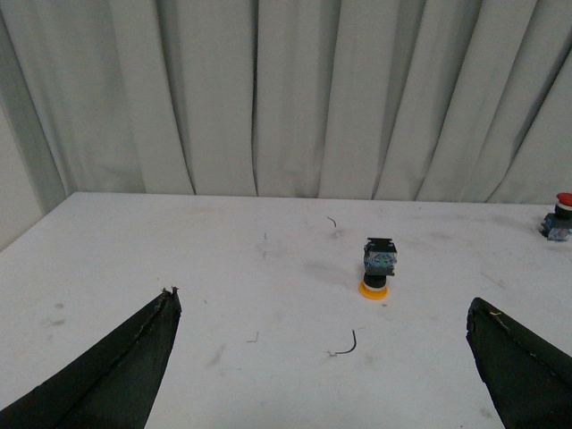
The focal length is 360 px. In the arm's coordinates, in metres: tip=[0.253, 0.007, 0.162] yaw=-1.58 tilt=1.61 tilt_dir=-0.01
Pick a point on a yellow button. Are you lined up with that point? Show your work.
Yellow button: at (377, 267)
Going straight down, the gripper lands: below the picture
Error right in the picture ≈ 0.109 m
Error up in the picture ≈ 0.285 m
Picture right, in the arm's axes = (cos(yaw), sin(yaw)) = (cos(-1.58), sin(-1.58)) = (-0.009, -1.000)
Picture up, in the arm's axes = (-sin(yaw), cos(yaw)) = (1.000, -0.009)
Move = error right · picture right + error up · picture up = 0.109 · (-0.009, -1.000) + 0.285 · (1.000, -0.009) = (0.284, -0.112) m
Goal = tip + move = (0.253, 0.007) + (0.284, -0.112) = (0.537, -0.105) m
Length of the move = √(0.284² + (-0.112)²) = 0.305 m
Lined up (within 0.02 m)? 0.305 ≥ 0.02, so no
